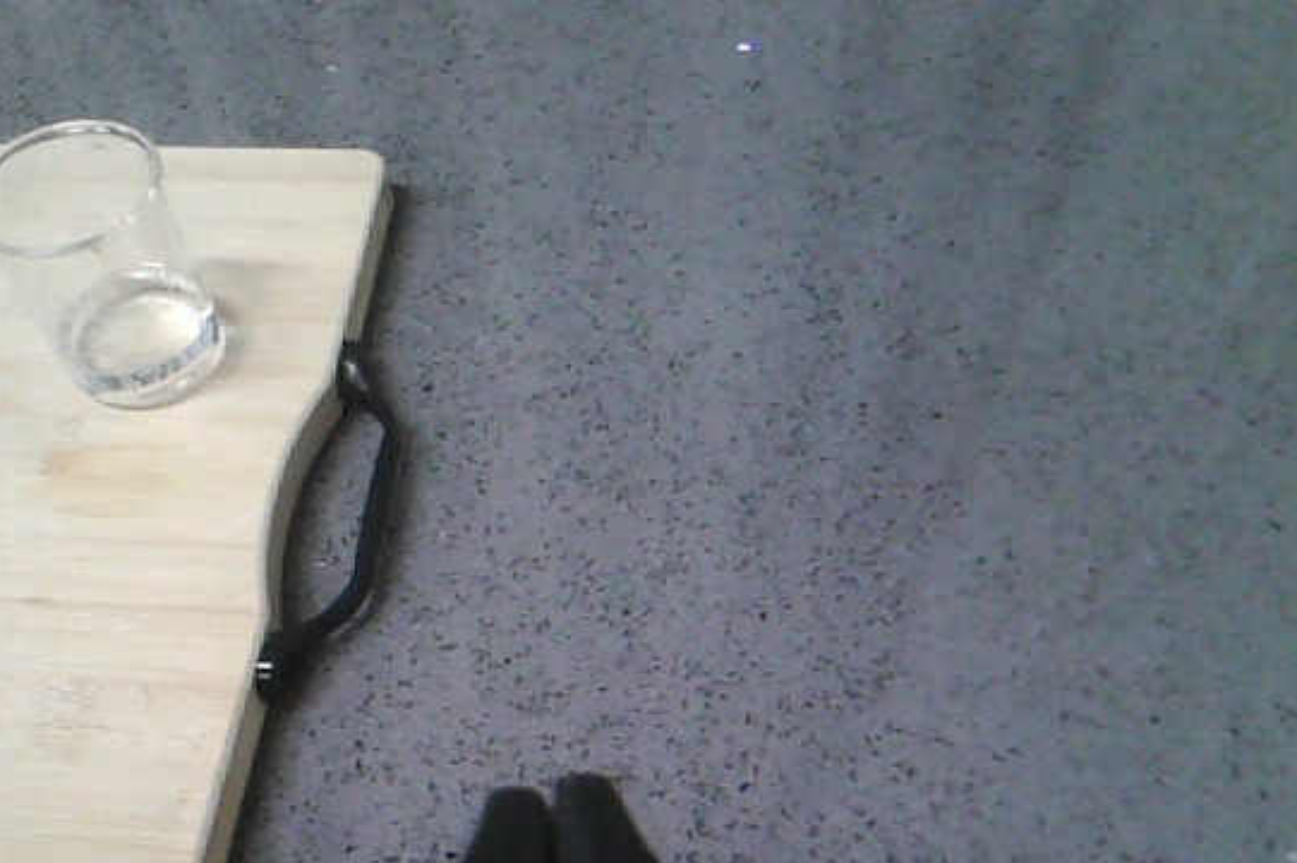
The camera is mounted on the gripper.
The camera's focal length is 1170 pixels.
Any idea how wide the cup at (154,310) is?
Options: 7.4 centimeters | 4.3 centimeters
4.3 centimeters
The cup at (154,310) from the black handle at (288,648), distance?
Options: 1.0 centimeters | 2.2 centimeters | 4.7 centimeters | 10.1 centimeters
10.1 centimeters
